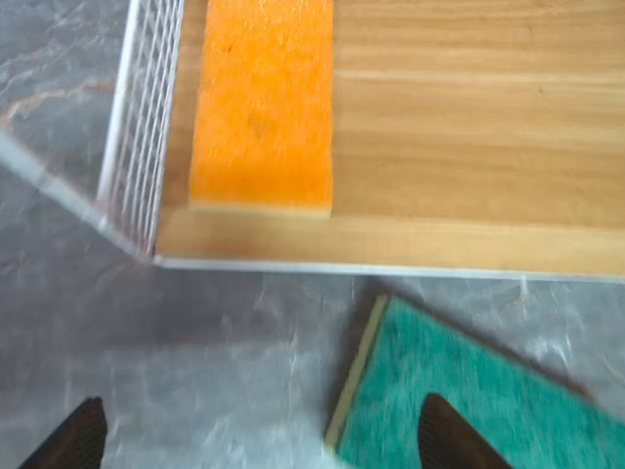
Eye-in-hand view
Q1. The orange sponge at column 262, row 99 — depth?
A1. approximately 190 mm

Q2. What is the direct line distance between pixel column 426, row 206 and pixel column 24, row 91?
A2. approximately 233 mm

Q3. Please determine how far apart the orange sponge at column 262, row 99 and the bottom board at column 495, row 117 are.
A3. approximately 132 mm

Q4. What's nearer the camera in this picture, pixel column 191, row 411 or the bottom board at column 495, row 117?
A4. pixel column 191, row 411

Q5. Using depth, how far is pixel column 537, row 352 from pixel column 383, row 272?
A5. approximately 84 mm

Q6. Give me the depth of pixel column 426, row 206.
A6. approximately 213 mm

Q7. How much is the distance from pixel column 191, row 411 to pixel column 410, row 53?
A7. approximately 214 mm

